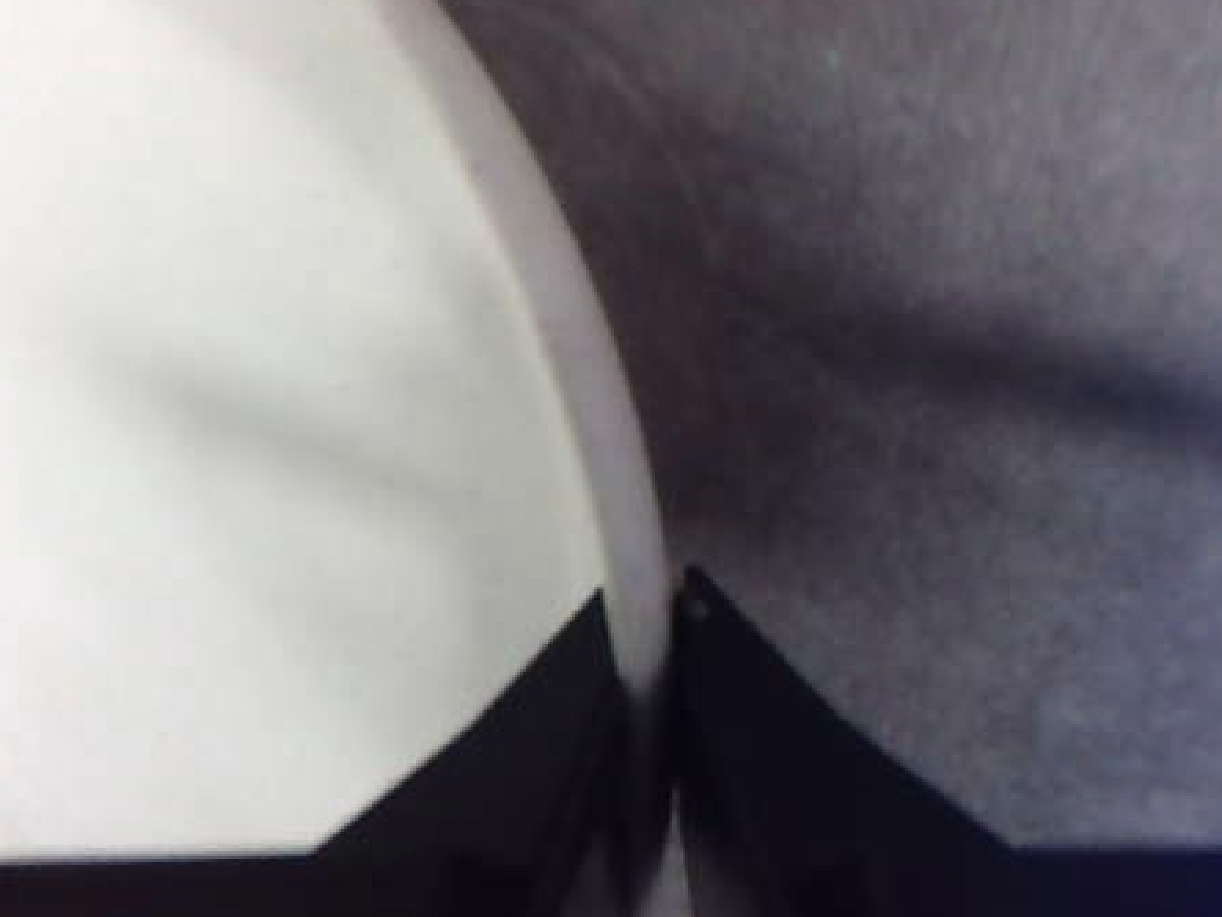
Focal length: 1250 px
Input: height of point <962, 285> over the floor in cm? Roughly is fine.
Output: 0
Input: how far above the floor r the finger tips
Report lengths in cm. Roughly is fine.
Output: 6
